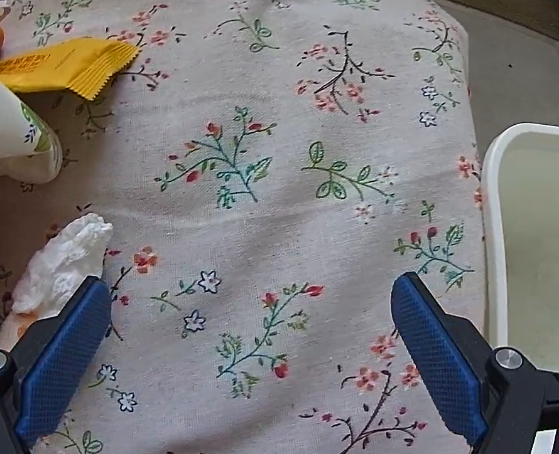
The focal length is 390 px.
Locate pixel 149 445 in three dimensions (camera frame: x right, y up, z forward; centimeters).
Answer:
(-5.2, -9.5, 13.9)

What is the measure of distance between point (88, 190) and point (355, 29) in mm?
163

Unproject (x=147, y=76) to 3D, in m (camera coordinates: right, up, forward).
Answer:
(-0.066, 0.074, 0.174)

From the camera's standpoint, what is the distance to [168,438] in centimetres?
14.1

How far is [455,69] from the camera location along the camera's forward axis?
195 millimetres

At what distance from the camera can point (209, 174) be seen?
0.540ft

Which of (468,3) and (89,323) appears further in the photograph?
(468,3)

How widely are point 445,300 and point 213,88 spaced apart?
0.146 m

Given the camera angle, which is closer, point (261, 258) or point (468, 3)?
point (261, 258)

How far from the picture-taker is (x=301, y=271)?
0.159 metres

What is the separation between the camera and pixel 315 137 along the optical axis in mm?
171

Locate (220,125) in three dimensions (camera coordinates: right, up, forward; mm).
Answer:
(-26, 45, 168)

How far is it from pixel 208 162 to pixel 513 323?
1.240 ft

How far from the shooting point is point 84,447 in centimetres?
13.5

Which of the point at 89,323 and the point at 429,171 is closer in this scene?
the point at 89,323

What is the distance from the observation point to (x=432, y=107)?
0.599 ft

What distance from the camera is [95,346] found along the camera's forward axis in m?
0.097

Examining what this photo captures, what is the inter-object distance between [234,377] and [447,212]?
0.392ft

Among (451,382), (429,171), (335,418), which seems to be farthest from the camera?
(429,171)

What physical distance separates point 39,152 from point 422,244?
163mm

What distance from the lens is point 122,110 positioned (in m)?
0.169

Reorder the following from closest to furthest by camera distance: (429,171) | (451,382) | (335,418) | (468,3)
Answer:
(451,382) < (335,418) < (429,171) < (468,3)

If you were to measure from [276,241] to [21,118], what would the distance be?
0.355 feet
